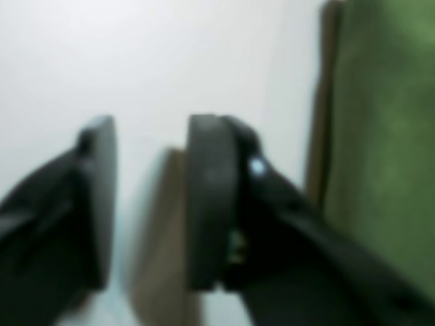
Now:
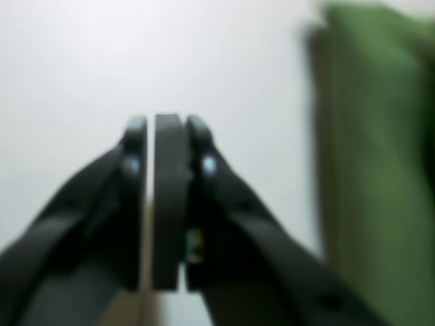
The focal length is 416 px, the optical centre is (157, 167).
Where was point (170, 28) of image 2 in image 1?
out of view
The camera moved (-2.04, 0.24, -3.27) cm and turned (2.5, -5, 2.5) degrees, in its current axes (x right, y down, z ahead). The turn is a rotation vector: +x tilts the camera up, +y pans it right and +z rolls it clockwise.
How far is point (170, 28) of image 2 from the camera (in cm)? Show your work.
Match in image 1: out of view, so can't triangulate
Depth by eye ≈ 16.0 cm
